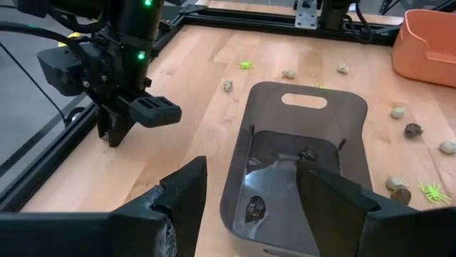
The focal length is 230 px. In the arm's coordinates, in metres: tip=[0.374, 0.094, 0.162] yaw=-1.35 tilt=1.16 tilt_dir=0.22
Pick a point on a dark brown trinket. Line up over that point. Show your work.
Dark brown trinket: pixel (255, 210)
Spot straight below the gripper: (244, 245)
Offset right in the picture ~ 0.017 m
Offset up in the picture ~ 0.060 m
Picture right, in the arm's axes = (cos(yaw), sin(yaw)) = (cos(-1.35), sin(-1.35)) = (0.219, -0.976)
Picture up, in the arm's axes = (-sin(yaw), cos(yaw)) = (0.976, 0.219)
Move = offset right * picture right + offset up * picture up = 0.017 * (0.219, -0.976) + 0.060 * (0.976, 0.219) = (0.062, -0.003) m
Target = tip + move = (0.374, 0.094) + (0.062, -0.003) = (0.436, 0.091) m
Distance to move = sqrt(0.062**2 + (-0.003)**2) = 0.062 m
Lined up to begin with (within 0.02 m)? 0.062 >= 0.02, so no
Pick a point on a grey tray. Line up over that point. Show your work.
Grey tray: pixel (283, 128)
Spot straight below the gripper: (244, 245)
Offset right in the picture ~ 0.067 m
Offset up in the picture ~ 0.182 m
Picture right, in the arm's axes = (cos(yaw), sin(yaw)) = (cos(-1.35), sin(-1.35)) = (0.219, -0.976)
Picture up, in the arm's axes = (-sin(yaw), cos(yaw)) = (0.976, 0.219)
Move = offset right * picture right + offset up * picture up = 0.067 * (0.219, -0.976) + 0.182 * (0.976, 0.219) = (0.192, -0.026) m
Target = tip + move = (0.374, 0.094) + (0.192, -0.026) = (0.566, 0.068) m
Distance to move = sqrt(0.192**2 + (-0.026)**2) = 0.194 m
Lined up to begin with (within 0.02 m)? 0.194 >= 0.02, so no
